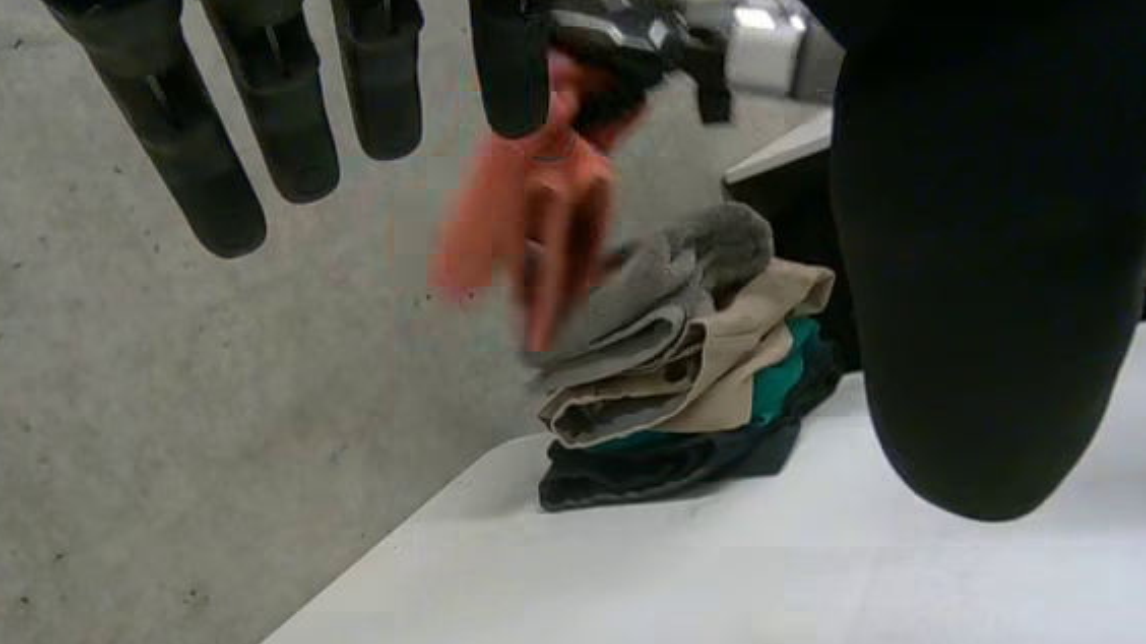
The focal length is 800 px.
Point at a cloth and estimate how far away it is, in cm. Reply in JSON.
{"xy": [702, 256], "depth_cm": 63.6}
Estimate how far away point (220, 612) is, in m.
0.728
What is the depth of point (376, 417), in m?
0.906
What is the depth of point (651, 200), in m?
1.500
